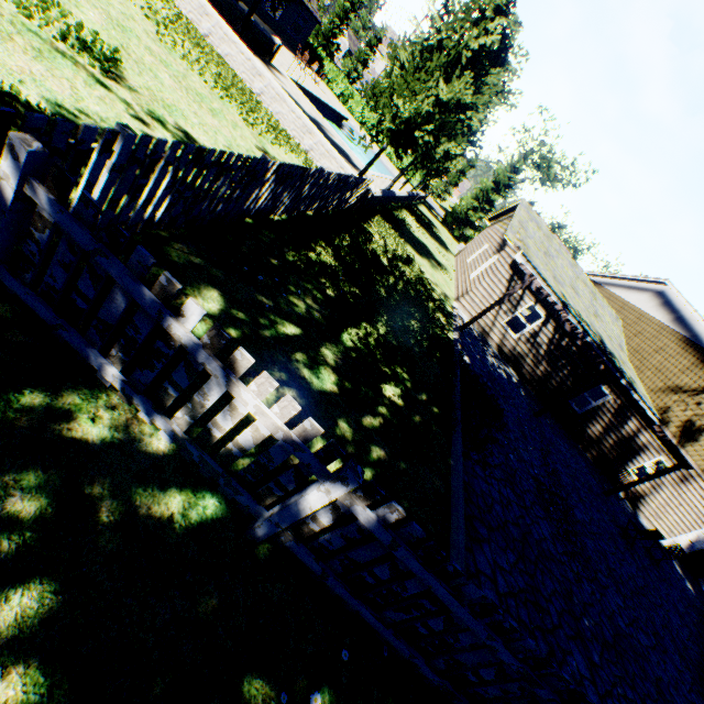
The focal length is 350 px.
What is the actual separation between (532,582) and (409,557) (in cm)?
498

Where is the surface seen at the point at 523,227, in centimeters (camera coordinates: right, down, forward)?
(943, -688, 1941)

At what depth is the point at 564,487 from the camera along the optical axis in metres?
11.2

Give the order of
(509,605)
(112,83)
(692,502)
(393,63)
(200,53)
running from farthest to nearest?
(692,502) > (393,63) > (200,53) > (112,83) > (509,605)

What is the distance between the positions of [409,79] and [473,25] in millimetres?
2837

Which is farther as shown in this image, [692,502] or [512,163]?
[512,163]

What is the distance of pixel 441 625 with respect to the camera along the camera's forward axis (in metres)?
2.95

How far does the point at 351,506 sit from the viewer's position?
103 inches

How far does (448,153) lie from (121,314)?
78.4 ft

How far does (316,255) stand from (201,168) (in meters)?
3.75

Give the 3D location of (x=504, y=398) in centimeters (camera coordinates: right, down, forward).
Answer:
(537, 165, 1241)

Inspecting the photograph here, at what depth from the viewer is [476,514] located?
6.09 metres

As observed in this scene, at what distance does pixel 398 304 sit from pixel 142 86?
7.17 m

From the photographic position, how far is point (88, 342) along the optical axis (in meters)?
2.71

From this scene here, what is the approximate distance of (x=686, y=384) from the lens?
1633 centimetres

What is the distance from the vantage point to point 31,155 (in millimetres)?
2115

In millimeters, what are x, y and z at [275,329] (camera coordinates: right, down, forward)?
(-1104, -326, 5082)

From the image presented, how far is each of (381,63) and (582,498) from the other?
80.0 metres

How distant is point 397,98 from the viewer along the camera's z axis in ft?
42.2

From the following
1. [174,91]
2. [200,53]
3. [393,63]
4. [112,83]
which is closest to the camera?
[112,83]

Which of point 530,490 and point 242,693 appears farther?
point 530,490

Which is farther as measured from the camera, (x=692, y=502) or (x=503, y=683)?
(x=692, y=502)

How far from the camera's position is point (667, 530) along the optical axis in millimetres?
18328
